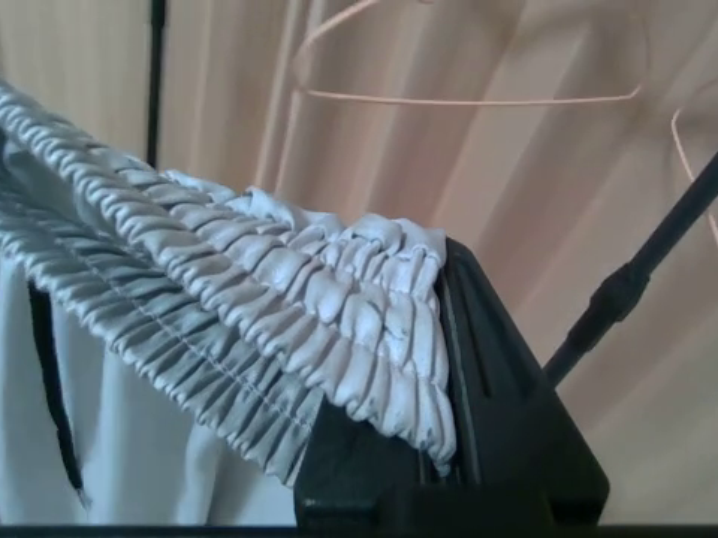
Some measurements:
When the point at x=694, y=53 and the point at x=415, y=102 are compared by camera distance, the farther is the point at x=415, y=102.
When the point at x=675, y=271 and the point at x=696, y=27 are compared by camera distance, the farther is the point at x=675, y=271.
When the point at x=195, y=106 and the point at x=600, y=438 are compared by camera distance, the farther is the point at x=195, y=106.
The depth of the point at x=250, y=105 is 83.9 cm.
